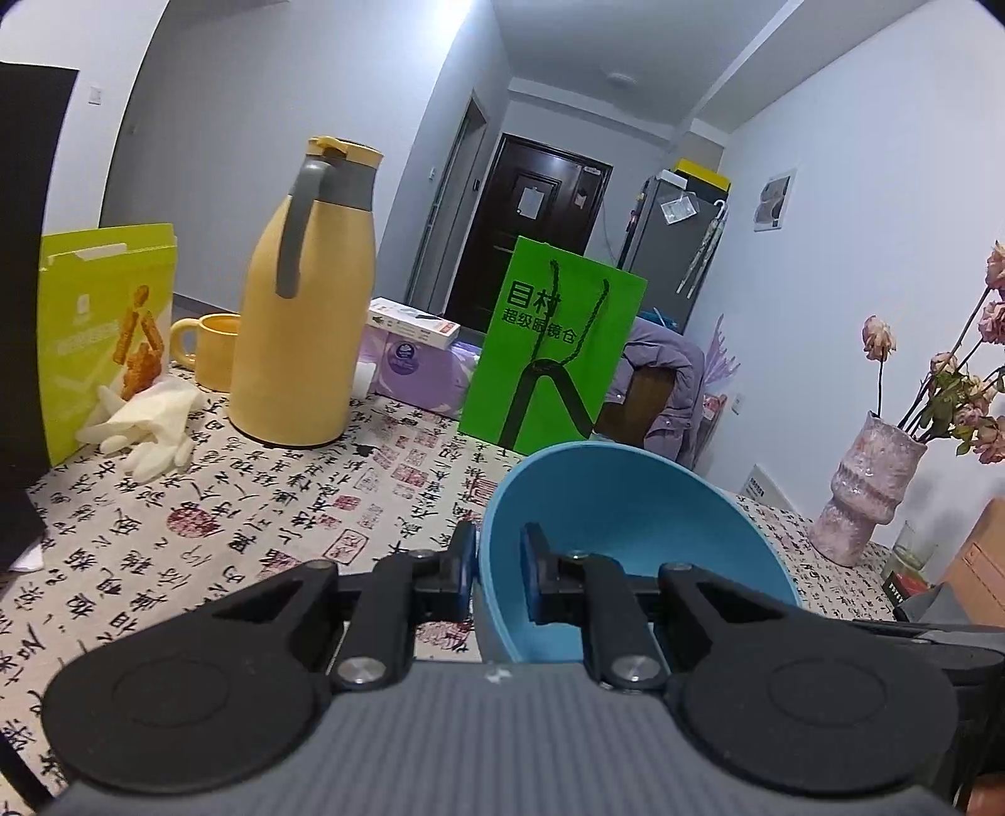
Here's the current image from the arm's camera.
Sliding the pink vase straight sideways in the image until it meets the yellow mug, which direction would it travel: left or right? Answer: left
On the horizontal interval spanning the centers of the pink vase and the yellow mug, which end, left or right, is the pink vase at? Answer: right
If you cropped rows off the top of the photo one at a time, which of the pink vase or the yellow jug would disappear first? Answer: the yellow jug
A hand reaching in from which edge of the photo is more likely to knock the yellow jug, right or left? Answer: left
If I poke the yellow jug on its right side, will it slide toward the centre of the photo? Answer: no
